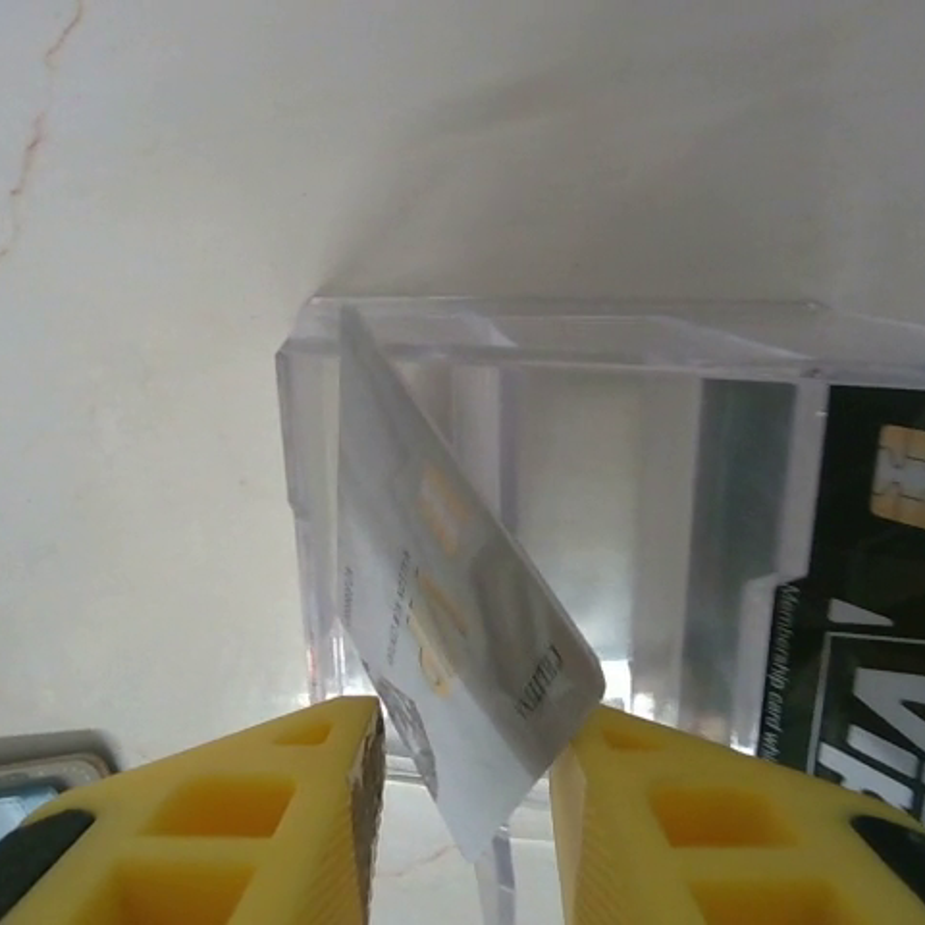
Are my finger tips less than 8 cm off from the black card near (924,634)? yep
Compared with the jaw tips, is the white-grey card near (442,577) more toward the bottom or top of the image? top
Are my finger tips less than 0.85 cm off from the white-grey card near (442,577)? nope
